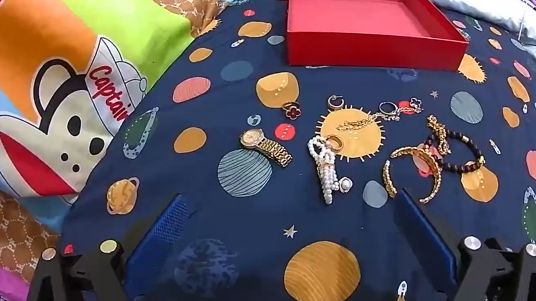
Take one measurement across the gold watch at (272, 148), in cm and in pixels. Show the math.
Physical size ≈ 5.2 cm
Edge pixels: (242, 133), (291, 158)
Size in the image = sqrt((291 - 242)^2 + (158 - 133)^2) = 55 px
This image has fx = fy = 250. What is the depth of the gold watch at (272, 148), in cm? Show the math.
Distance from the camera = focal length * physical size / size in the image = 250 * 5.2 / 55 = 23.6 cm
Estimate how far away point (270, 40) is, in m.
0.350
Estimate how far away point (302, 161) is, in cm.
22.0
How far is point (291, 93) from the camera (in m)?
0.272
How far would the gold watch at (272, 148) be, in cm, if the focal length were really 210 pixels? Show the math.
Distance from the camera = focal length * physical size / size in the image = 210 * 5.2 / 55 = 19.9 cm
